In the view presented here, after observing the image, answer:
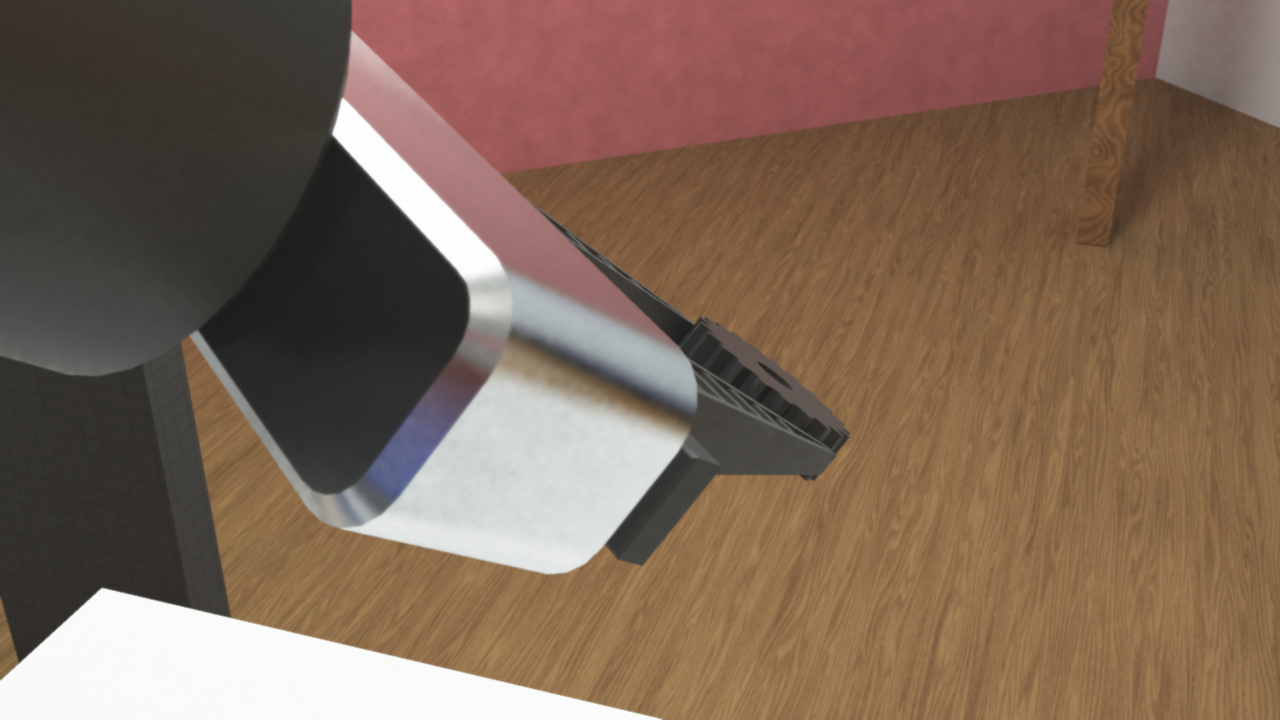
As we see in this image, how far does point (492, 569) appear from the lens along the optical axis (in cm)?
197.4

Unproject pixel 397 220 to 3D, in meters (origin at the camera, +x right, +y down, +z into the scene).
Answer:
(-0.023, -0.013, 0.134)

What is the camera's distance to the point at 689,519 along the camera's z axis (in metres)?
2.08

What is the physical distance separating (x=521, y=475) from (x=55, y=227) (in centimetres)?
4.8

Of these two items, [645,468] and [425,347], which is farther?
[645,468]

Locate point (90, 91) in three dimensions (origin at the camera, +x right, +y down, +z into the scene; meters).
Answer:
(-0.046, -0.023, 0.119)

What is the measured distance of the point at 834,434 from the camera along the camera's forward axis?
0.26m

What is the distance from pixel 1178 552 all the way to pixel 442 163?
6.648 feet

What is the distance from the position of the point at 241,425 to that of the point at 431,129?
88.50 inches

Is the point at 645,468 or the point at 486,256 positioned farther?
the point at 645,468

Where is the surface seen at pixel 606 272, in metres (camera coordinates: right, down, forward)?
(-0.006, -0.015, 0.248)

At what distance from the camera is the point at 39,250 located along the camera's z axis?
12.5cm

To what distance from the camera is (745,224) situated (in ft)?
10.02

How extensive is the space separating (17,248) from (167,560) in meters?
1.42

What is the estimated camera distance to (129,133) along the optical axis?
0.402 ft

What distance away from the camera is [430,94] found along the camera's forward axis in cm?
318.1

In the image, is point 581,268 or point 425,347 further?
point 581,268

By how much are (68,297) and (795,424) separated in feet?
0.48

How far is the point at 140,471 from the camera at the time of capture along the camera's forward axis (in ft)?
4.63

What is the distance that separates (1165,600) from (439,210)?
1.94 meters

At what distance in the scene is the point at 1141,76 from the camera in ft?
12.93
